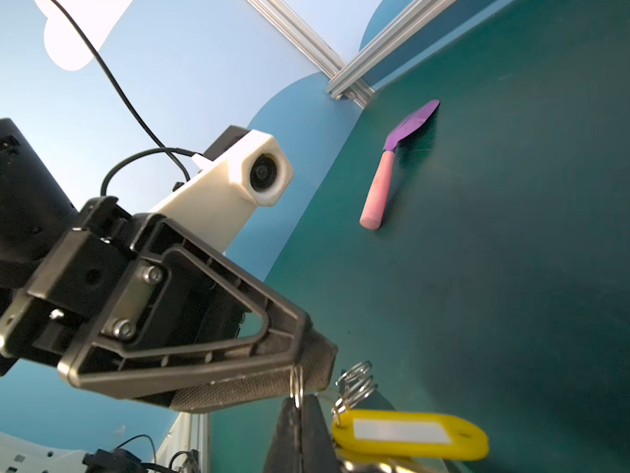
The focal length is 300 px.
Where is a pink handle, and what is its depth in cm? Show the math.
Pixel: (377, 197)
Edge pixels: (368, 228), (388, 150)
Span in pixels = √((388 − 368)² + (228 − 150)²) = 81 px
Actual span ≈ 10.5 cm
Distance from the camera = focal length × actual span ÷ span in pixels = 300 × 10.5 ÷ 81 = 38.9 cm
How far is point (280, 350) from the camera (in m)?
0.092
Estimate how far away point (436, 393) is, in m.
0.201
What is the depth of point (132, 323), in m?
0.102
